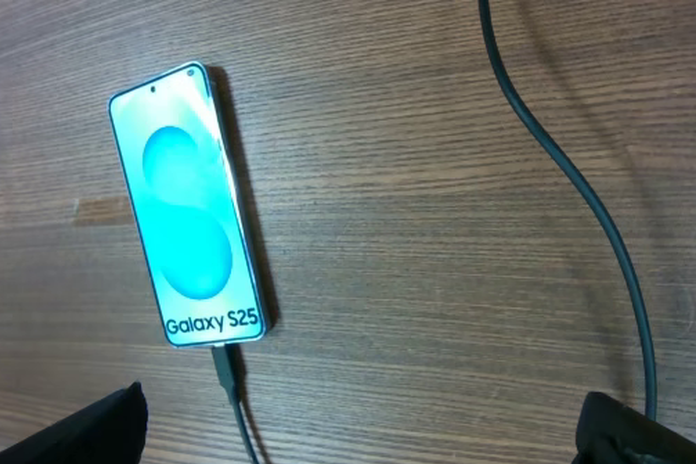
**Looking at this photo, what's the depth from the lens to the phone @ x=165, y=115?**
I'd say 23.6 centimeters.

